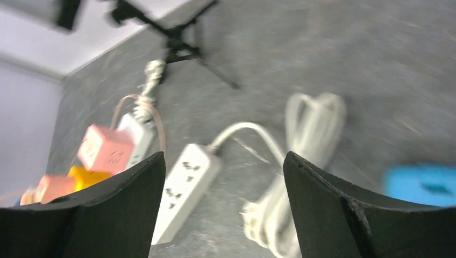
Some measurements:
Input: Seen from the camera, does reaching the plug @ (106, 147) from its left put the hand between the white power strip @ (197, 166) and the plug? Format: JSON
Output: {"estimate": "no"}
Input: To move the plug away from the middle of the image, do I slide it right or left? Format: JSON
Output: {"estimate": "left"}
